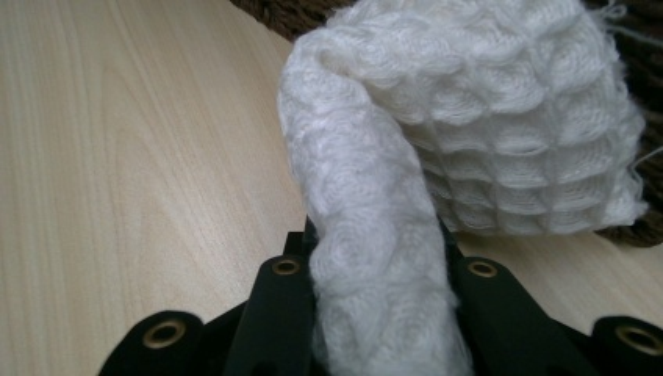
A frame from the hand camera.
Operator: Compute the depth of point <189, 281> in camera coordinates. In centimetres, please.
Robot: 12 cm
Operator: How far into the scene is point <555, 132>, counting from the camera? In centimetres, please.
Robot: 7 cm
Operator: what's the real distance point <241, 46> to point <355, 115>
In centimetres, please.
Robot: 12 cm
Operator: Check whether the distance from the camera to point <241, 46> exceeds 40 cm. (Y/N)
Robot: N
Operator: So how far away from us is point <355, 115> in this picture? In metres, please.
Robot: 0.07 m
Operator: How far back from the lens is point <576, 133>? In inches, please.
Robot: 3 in
